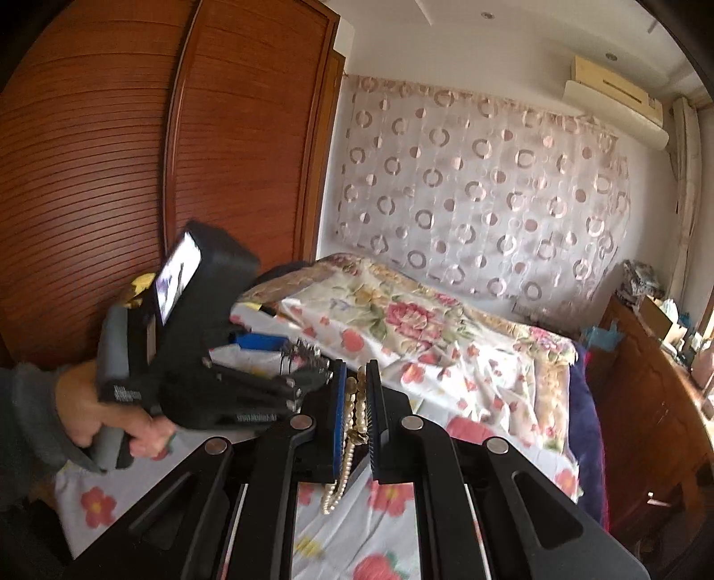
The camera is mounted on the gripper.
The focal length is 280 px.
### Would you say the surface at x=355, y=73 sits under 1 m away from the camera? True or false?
false

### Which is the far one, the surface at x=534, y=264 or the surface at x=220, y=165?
Between the surface at x=534, y=264 and the surface at x=220, y=165, the one lying at greater depth is the surface at x=534, y=264.

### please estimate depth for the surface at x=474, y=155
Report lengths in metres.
In this image, the depth of the surface at x=474, y=155 is roughly 1.60 m.

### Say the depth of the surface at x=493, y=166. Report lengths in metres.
From where the picture was taken, the surface at x=493, y=166 is about 1.56 m away.

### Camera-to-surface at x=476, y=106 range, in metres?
In this image, the depth of the surface at x=476, y=106 is roughly 1.44 m.

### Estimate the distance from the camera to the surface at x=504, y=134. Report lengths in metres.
The scene depth at the surface at x=504, y=134 is 1.43 m.

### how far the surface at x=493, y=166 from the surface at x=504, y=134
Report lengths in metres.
The real-world distance between the surface at x=493, y=166 and the surface at x=504, y=134 is approximately 0.26 m.

